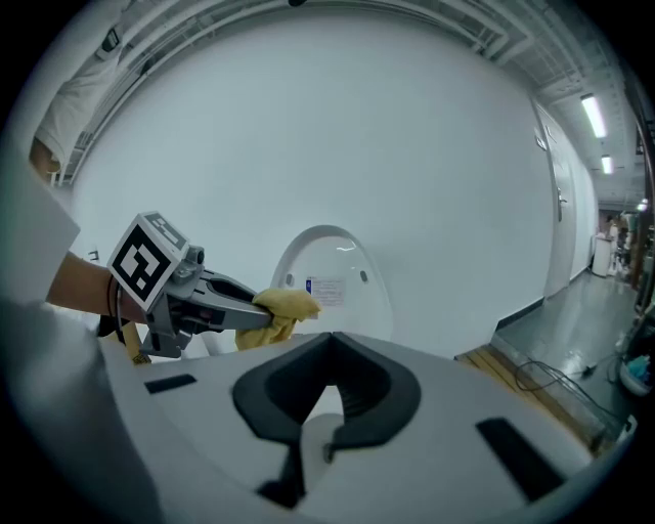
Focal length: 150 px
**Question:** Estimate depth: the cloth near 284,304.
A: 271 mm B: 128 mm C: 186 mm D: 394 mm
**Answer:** C

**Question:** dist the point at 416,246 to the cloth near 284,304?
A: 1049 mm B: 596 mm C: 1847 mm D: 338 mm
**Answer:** B

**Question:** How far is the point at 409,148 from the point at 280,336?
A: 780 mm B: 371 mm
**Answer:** A

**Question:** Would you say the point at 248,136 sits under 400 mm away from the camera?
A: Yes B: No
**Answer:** B

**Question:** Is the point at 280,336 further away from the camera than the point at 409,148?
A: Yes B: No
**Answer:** B

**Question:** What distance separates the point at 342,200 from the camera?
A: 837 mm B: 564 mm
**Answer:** B

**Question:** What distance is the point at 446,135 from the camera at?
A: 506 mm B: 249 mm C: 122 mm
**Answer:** A

